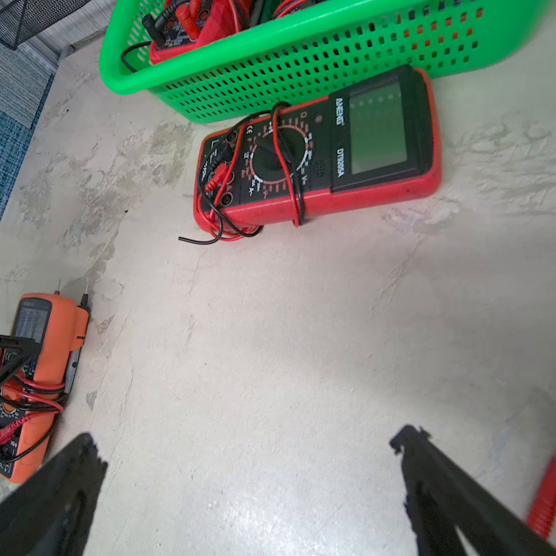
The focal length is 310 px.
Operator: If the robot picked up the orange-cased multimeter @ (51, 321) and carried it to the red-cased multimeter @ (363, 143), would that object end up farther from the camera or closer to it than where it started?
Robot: closer
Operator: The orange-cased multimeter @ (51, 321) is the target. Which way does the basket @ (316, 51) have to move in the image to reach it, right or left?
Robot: left
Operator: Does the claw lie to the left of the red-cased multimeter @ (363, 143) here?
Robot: yes
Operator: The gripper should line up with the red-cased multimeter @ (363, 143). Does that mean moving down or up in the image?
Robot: up
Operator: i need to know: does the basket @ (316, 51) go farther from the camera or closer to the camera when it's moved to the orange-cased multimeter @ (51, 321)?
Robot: farther
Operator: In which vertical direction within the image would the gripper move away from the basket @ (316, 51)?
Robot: down
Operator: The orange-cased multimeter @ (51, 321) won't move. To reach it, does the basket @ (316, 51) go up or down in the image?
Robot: down
